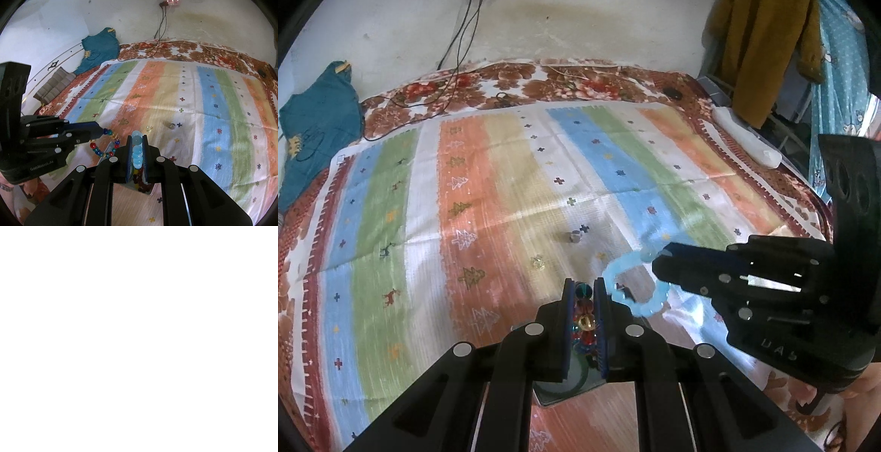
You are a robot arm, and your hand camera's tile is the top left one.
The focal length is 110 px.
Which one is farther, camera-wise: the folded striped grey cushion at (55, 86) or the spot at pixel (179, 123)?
the folded striped grey cushion at (55, 86)
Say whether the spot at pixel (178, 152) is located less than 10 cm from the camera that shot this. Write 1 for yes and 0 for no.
0
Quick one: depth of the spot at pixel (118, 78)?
approx. 57.7 cm
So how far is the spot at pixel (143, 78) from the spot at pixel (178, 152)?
approx. 40.0 cm
